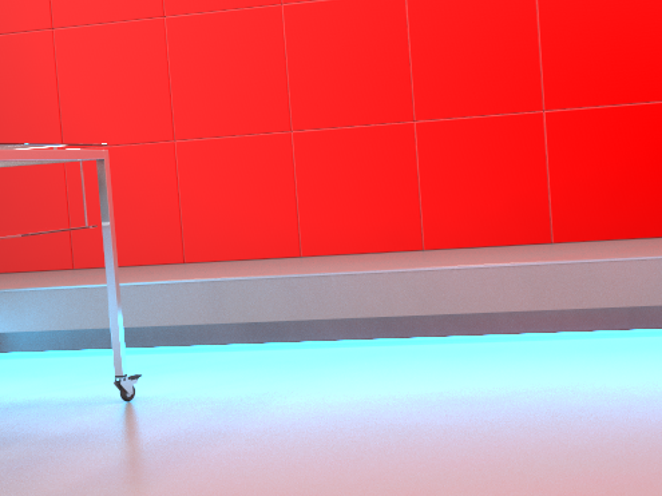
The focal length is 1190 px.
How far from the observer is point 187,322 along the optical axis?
4.02 m

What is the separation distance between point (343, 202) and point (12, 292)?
128cm

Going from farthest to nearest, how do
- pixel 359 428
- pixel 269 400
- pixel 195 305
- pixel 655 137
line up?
1. pixel 655 137
2. pixel 195 305
3. pixel 269 400
4. pixel 359 428

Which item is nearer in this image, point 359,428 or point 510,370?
point 359,428

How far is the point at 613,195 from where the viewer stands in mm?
4351

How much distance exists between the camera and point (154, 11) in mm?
4833

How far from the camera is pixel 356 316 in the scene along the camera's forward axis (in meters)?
3.85

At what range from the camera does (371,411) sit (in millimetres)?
2826

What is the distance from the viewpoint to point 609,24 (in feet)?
14.1

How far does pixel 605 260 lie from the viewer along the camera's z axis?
3.60 metres

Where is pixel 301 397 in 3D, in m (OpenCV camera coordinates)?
(-0.07, 0.39, 3.07)

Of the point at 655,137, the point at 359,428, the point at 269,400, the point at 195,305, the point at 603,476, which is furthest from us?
the point at 655,137

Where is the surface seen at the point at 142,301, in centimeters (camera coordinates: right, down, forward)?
(-64, 18, 406)

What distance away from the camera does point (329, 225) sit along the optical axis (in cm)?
469

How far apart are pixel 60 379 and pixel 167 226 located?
4.20ft

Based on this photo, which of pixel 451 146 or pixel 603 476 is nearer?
pixel 603 476

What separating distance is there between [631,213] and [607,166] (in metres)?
0.20

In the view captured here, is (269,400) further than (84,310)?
No

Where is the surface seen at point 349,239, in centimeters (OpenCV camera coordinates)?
(8, -3, 467)

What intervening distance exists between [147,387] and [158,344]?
0.85 meters

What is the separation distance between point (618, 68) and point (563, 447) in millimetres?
2337

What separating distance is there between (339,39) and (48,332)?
1555 millimetres

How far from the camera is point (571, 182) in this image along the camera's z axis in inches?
173
